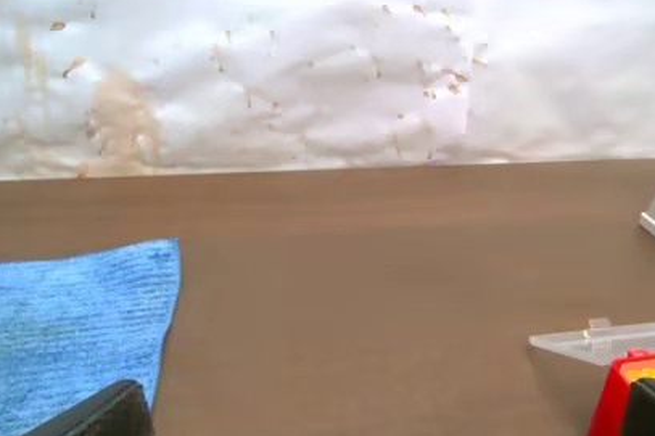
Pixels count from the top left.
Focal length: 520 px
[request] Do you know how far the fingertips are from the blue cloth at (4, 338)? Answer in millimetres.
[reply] 353 millimetres, roughly.
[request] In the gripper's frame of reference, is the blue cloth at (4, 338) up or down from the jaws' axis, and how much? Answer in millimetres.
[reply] The gripper should go 151 millimetres down.
